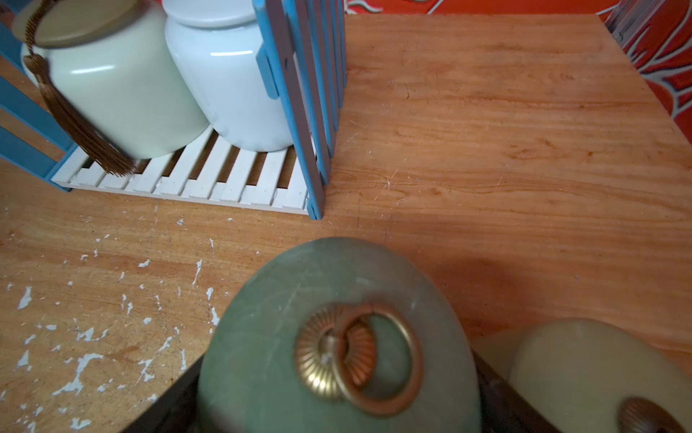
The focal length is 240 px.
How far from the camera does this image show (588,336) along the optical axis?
96 mm

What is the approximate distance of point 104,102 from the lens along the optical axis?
205mm

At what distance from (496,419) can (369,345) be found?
4.0cm

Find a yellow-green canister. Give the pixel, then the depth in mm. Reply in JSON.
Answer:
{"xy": [584, 367], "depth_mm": 93}

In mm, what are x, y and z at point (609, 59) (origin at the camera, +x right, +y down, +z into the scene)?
(364, -189, 324)

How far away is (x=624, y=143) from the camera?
0.257 m

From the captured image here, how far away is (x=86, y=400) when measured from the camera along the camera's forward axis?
0.176 metres

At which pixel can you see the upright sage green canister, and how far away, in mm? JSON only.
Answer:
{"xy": [319, 300], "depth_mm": 70}

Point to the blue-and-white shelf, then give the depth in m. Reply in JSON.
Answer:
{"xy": [229, 183], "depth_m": 0.243}

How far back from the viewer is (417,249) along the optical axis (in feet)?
0.708

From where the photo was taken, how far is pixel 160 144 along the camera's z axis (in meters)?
0.252

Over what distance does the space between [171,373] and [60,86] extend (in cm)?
22.6

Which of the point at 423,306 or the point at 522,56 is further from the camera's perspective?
the point at 522,56

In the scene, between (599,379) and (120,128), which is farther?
(120,128)

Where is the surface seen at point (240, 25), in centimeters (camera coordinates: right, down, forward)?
(-6.7, -11.7, 16.5)

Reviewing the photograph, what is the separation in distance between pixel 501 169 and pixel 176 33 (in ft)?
1.013

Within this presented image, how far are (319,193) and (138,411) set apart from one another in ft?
0.649

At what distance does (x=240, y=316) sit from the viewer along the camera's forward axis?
0.233 ft

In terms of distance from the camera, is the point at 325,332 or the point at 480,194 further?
the point at 480,194

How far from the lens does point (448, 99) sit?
306 mm
